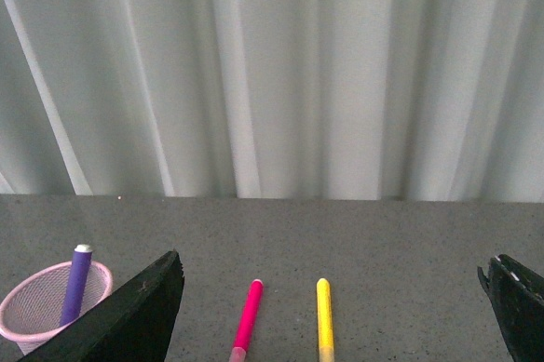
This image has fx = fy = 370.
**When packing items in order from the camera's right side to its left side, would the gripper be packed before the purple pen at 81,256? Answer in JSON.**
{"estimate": "yes"}

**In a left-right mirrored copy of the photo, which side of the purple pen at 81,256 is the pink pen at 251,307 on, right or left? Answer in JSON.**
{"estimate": "left"}

